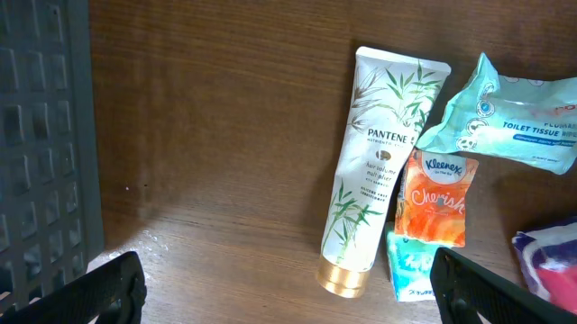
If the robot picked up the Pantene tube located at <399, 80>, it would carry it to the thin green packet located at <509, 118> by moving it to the right in the frame.
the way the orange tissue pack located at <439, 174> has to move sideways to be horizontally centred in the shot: left.
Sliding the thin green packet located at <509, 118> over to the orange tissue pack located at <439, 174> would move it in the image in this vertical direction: down.
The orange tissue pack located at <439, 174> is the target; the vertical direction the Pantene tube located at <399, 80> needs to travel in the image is down.
